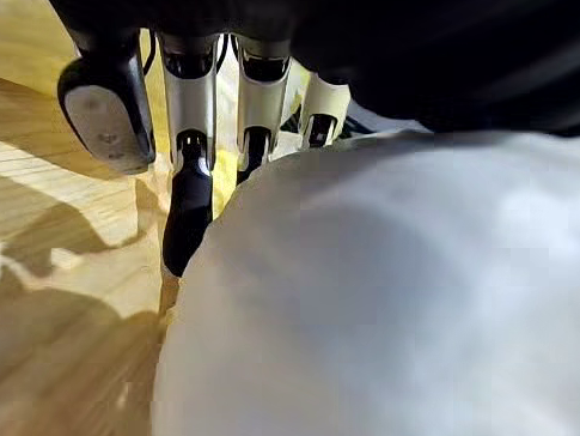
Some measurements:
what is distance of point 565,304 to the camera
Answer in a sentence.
In camera coordinates, point 565,304 has a depth of 2.4 inches.
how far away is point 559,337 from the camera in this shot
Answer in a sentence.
The range from the camera to point 559,337 is 2.4 inches.
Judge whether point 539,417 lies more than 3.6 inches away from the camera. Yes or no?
No.
